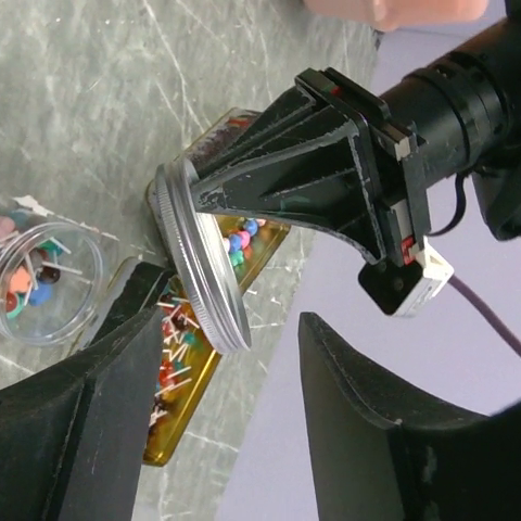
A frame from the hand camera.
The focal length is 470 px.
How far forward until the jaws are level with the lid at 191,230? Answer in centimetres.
about 6.3 cm
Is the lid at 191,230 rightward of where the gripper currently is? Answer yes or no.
no
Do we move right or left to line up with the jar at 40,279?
left
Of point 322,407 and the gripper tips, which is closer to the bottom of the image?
point 322,407
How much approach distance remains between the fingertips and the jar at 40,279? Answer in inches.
about 4.9 in
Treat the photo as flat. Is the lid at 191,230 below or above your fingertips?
above
